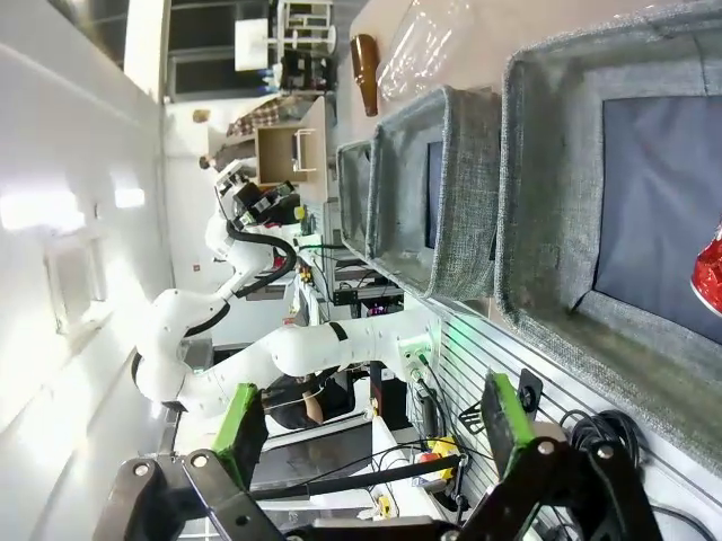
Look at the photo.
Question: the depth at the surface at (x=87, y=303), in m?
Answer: 2.74 m

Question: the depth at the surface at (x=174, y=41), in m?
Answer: 4.76 m

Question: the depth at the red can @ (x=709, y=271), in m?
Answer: 0.17 m

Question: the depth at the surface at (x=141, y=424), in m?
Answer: 3.46 m

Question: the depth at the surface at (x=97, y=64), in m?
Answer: 2.79 m

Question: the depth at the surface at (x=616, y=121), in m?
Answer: 0.26 m

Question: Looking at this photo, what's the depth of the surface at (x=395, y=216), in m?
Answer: 0.66 m

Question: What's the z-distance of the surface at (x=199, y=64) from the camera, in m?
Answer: 4.97 m

